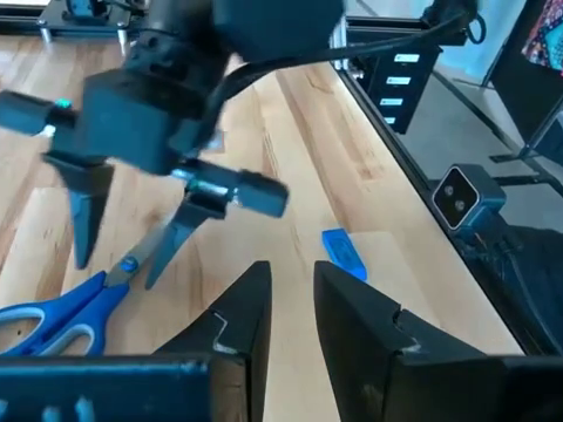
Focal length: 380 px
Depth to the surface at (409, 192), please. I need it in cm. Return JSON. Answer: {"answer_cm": 38.5}
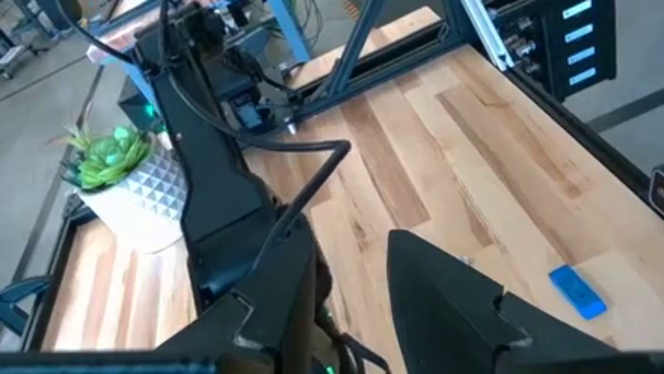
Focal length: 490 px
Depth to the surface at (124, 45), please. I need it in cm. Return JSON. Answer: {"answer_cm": 164.5}
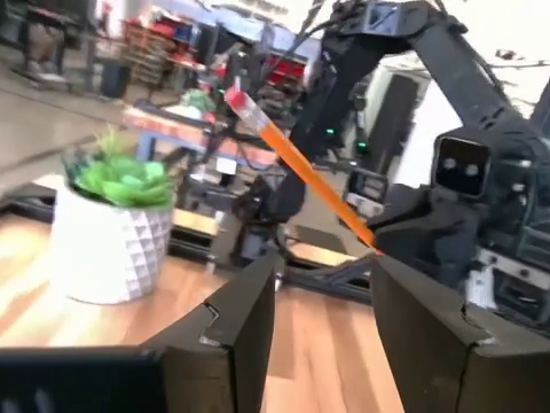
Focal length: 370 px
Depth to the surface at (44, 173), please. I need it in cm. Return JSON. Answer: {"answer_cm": 281.4}
